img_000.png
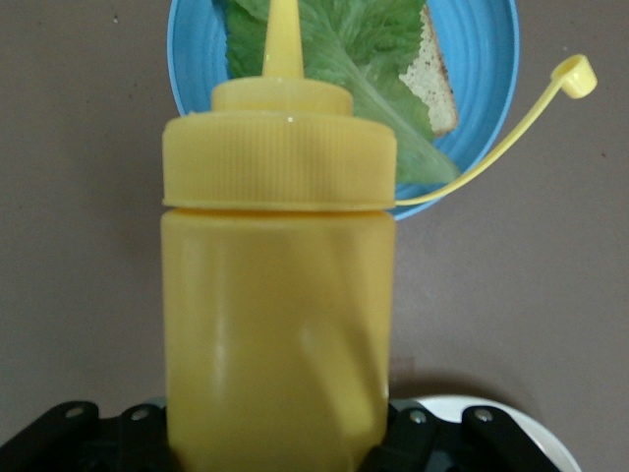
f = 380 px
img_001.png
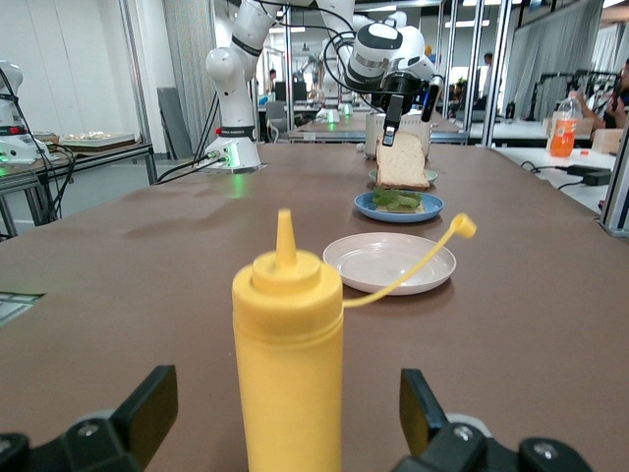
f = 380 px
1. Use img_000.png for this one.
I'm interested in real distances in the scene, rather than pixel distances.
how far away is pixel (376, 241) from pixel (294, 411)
Around 4.3 cm, point to point.
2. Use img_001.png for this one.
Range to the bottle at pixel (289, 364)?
Somewhere near 19.0 cm.
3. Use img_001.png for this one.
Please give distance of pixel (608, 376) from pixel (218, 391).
It comes to 37.0 cm.
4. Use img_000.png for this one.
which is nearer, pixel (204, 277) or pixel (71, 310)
Pixel (204, 277) is nearer the lens.
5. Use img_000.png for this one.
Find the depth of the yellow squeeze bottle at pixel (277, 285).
Its depth is about 8.1 cm.
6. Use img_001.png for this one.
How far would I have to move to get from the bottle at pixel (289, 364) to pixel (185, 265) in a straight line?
Straight line: 47.0 cm.
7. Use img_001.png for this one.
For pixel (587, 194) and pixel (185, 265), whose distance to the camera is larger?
It's pixel (587, 194).
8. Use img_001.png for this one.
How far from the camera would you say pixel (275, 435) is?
I'd estimate 20.7 cm.
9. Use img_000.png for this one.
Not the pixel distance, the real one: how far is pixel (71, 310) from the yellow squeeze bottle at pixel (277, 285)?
It comes to 23.1 cm.
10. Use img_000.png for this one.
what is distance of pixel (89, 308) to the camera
The depth is 24.9 cm.
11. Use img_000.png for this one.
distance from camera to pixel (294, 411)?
Around 8.5 cm.
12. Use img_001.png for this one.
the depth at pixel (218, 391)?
The camera is 35.4 cm from pixel (218, 391).
